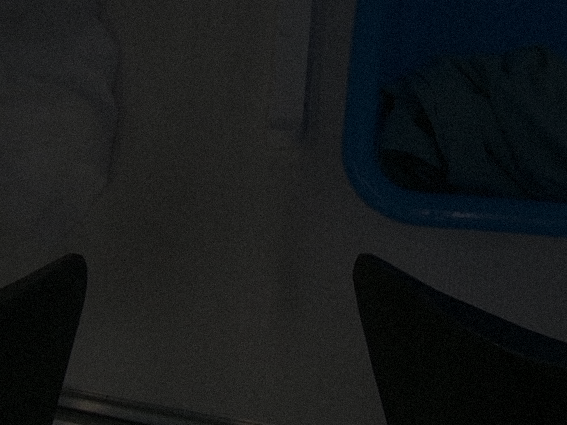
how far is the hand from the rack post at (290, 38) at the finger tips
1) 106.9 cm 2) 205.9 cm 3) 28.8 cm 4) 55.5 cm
3
